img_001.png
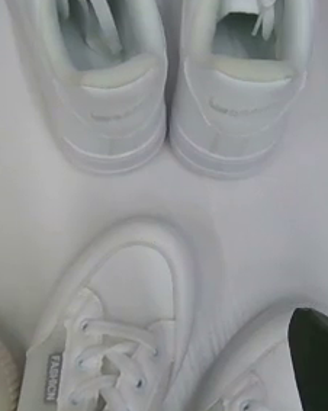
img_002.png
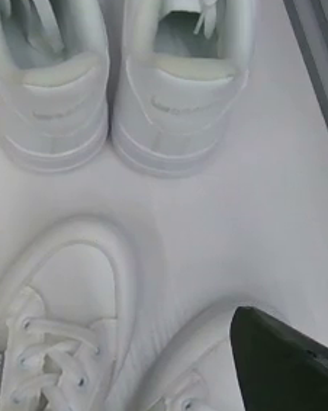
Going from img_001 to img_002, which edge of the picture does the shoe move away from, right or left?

right

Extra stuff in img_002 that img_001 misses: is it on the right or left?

right

